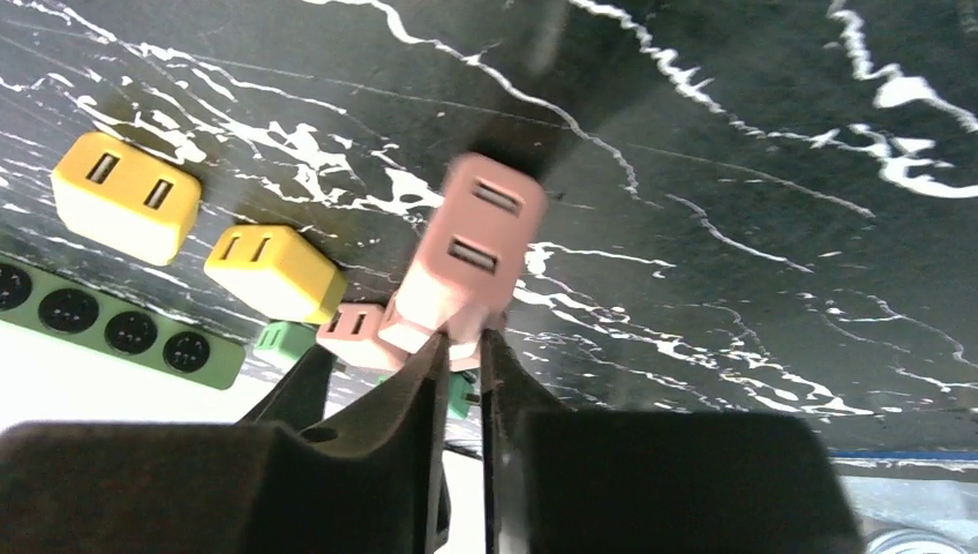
Which way is the yellow plug @ (127, 199), left or right of the gripper jaws? left
How far do I shift left or right to line up with the pink plug @ (466, 266)? Answer in cm. right: 0.2 cm
How far must I push the gripper forward so the fingertips line up with the yellow plug @ (127, 199)? Answer in cm. 5.3 cm
